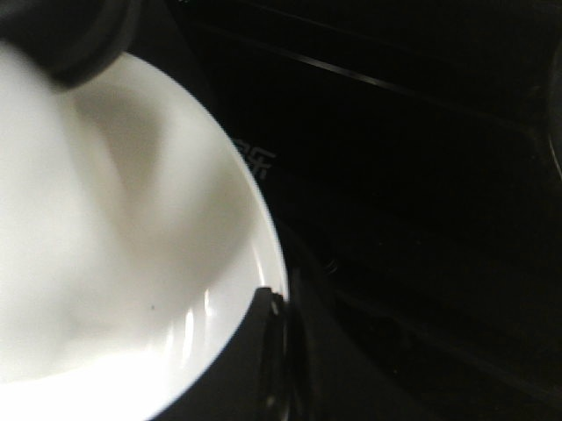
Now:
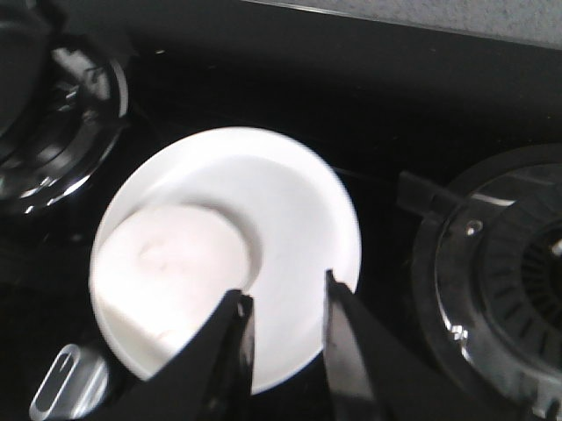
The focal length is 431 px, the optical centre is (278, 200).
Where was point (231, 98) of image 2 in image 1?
out of view
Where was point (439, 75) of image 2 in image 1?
out of view
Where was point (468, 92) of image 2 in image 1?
out of view
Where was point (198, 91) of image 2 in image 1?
out of view
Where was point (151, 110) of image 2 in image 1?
out of view
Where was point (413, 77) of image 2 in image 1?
out of view
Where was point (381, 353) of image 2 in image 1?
on the gripper
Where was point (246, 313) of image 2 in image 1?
on the gripper
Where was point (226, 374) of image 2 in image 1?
on the gripper
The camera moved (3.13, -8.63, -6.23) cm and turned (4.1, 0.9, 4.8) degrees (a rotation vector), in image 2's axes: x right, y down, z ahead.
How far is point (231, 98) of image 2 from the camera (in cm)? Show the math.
Same point in image 1: out of view, so can't triangulate
Estimated depth ≈ 35.1 cm
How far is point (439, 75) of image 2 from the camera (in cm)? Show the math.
Same point in image 1: out of view, so can't triangulate
Estimated depth ≈ 32.1 cm
